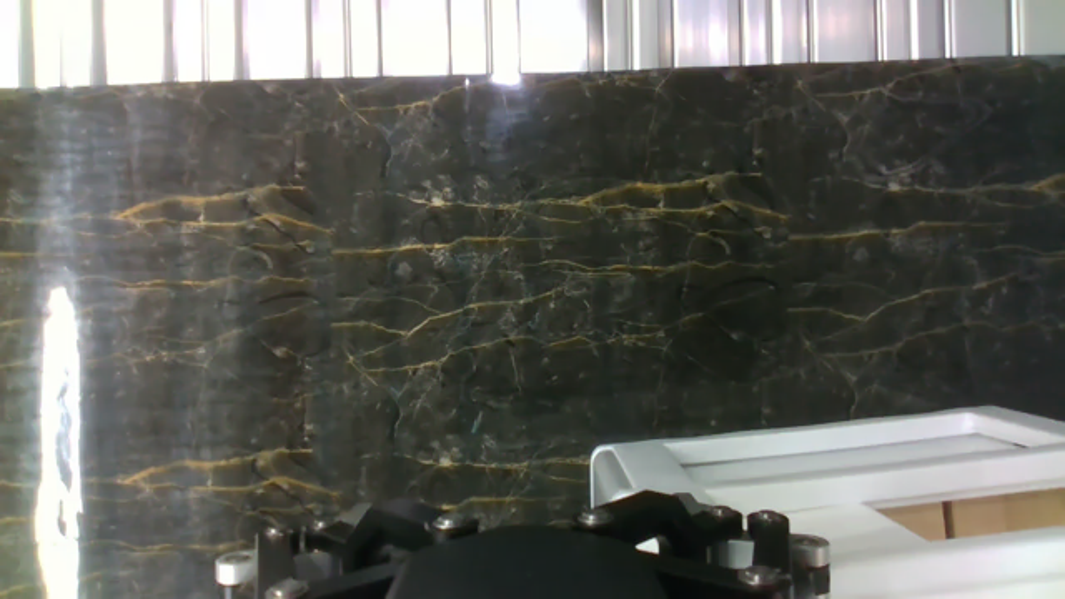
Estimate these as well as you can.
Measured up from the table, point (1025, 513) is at 9.2 cm.
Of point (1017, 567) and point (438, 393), point (1017, 567) is higher.
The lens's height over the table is 42.3 cm.
